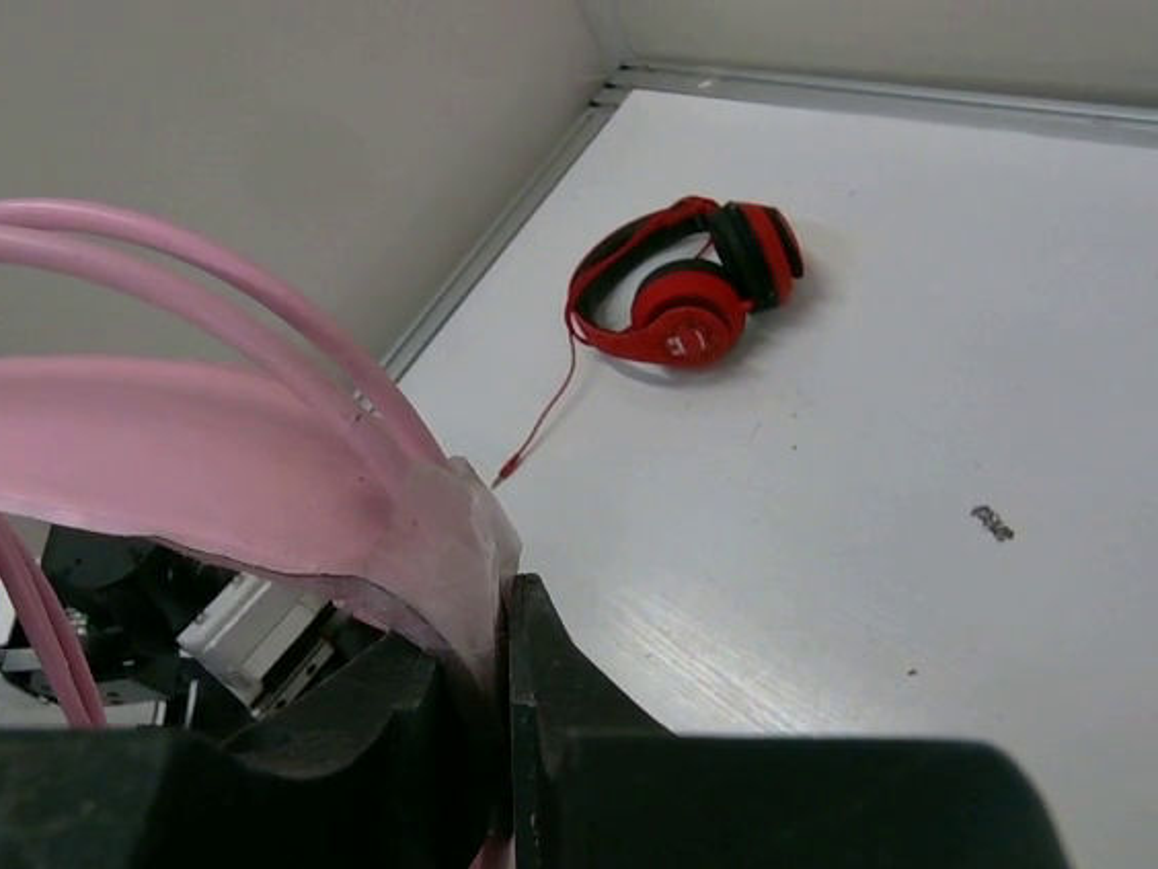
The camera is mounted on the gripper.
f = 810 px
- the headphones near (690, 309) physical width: 16.5 centimeters
